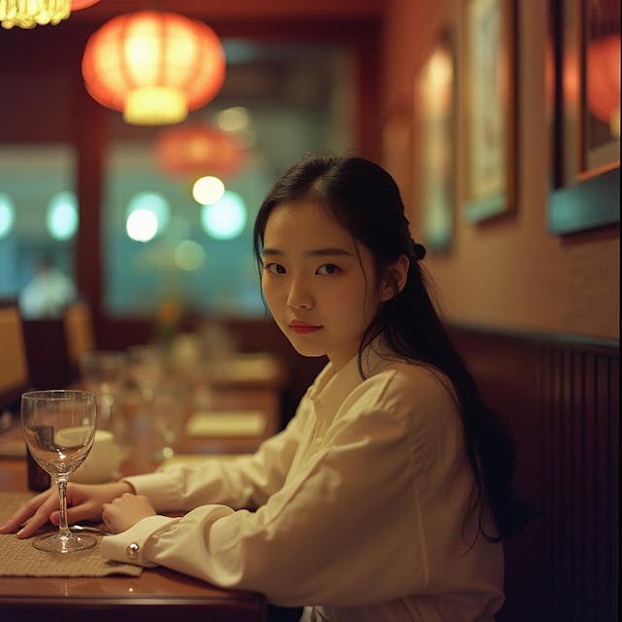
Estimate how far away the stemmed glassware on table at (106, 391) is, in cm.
219.1
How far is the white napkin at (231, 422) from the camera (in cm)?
234.6
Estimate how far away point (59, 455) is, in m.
1.158
